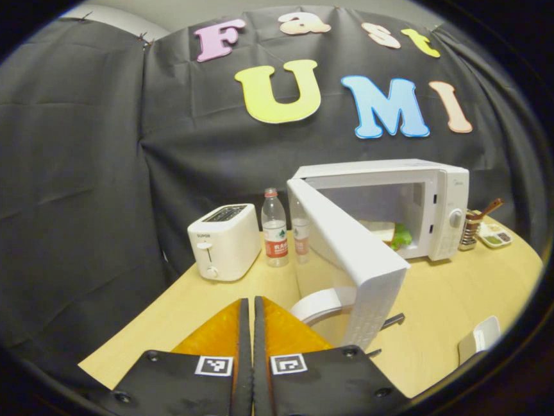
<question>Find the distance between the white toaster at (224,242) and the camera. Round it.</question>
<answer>46 cm</answer>
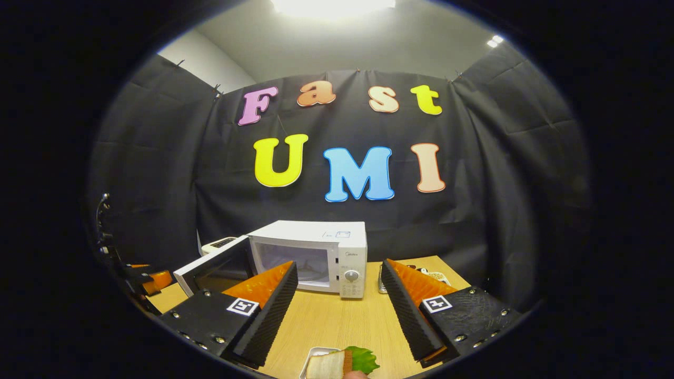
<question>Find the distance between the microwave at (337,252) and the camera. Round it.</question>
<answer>47 cm</answer>
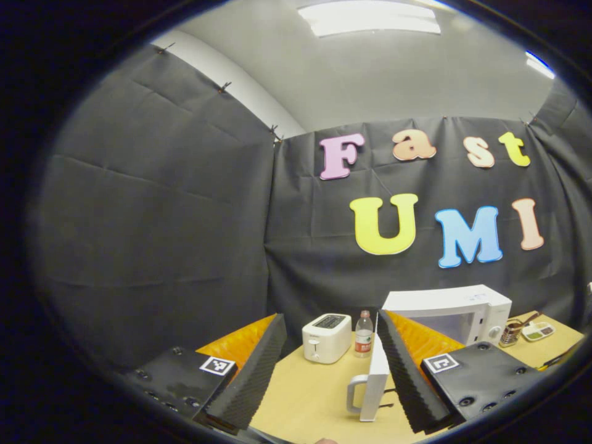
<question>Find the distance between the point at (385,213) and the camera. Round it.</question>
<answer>92 cm</answer>
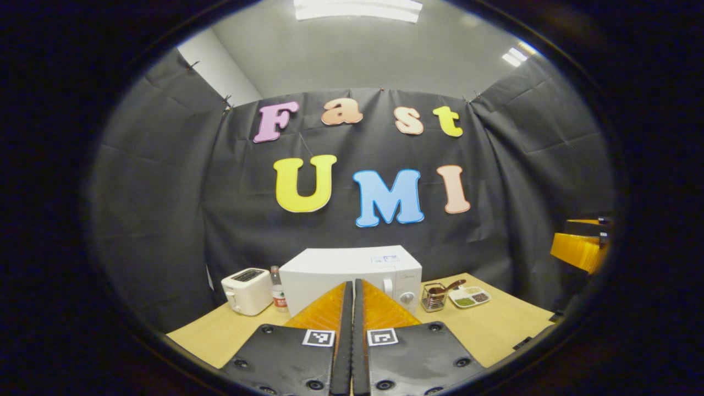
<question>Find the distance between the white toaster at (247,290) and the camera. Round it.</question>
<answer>48 cm</answer>
